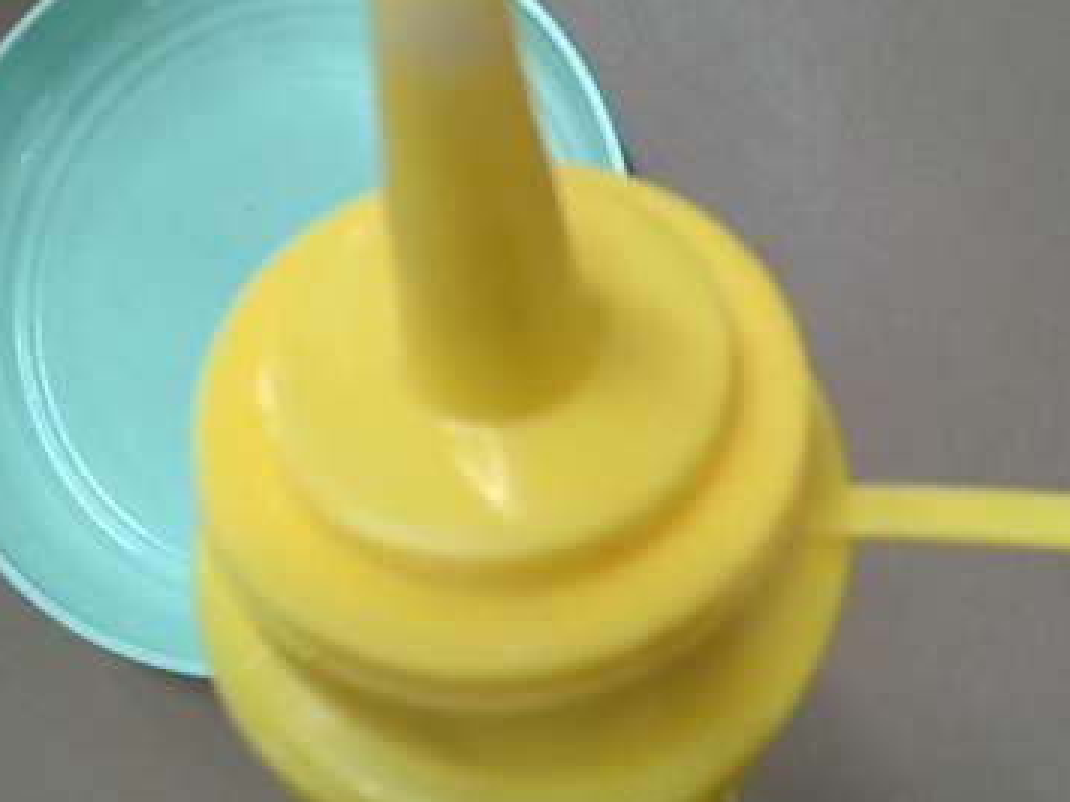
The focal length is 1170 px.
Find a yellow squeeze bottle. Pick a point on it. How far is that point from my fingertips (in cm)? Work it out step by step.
Where the fingertips would meet: at (579, 762), depth ≈ 16.4 cm
Yellow squeeze bottle: at (516, 453), depth ≈ 6.5 cm
Ahead = object depth − fingertip depth = 6.5 − 16.4 = -9.9 cm
Right of the fingertips ≈ 0.3 cm
Down from the fingertips ≈ -5.3 cm
Straight-line distance = √(ahead² + right² + down²) = √((-9.9)² + 0.3² + (-5.3)²) = 11.2 cm
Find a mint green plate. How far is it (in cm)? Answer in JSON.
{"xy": [170, 119], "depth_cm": 32.4}
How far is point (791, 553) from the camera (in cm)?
7.2
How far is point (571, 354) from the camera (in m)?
0.066
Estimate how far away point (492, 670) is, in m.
0.064
